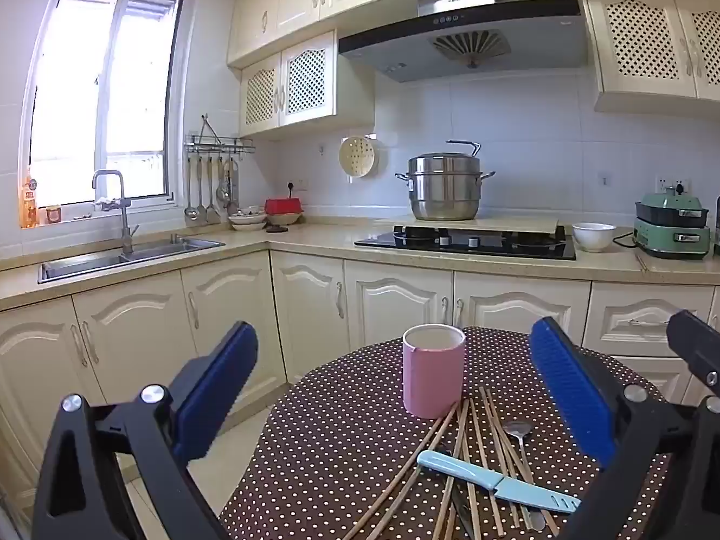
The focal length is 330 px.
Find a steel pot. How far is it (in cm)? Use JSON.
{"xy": [444, 186], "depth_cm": 116.6}
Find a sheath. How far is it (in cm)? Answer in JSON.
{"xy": [533, 494], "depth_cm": 22.3}
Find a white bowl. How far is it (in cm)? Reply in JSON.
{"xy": [593, 236], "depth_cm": 89.7}
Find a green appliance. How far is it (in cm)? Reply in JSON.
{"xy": [672, 226], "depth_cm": 72.2}
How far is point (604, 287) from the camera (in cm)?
74.9
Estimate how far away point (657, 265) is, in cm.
71.3
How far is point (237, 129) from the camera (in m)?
1.77
